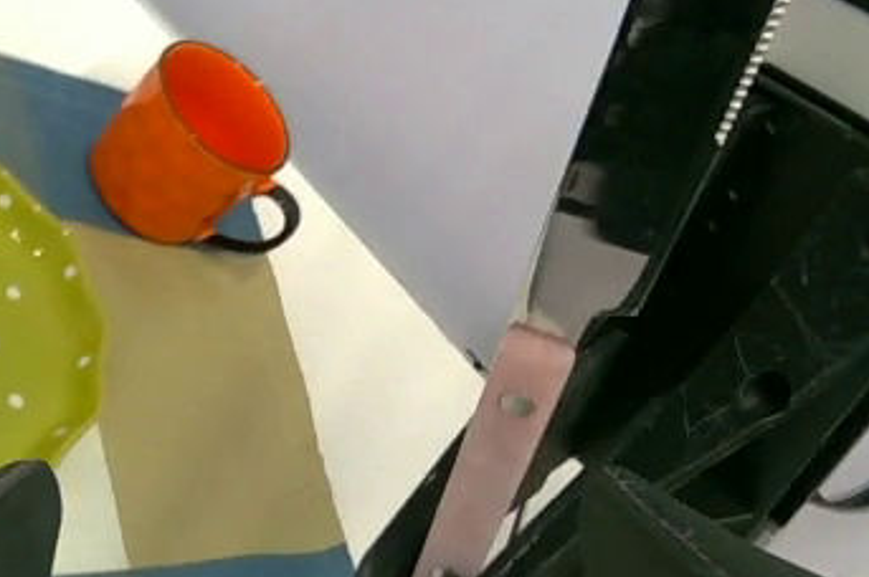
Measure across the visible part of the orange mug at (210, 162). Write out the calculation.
True size ≈ 11.1 cm
Opposite edges: (158, 242), (262, 86)
Size in the image = √((262 - 158)² + (242 - 86)²) = 187 px
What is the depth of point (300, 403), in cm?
60.4
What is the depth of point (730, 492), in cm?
20.8
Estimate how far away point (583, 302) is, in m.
0.188
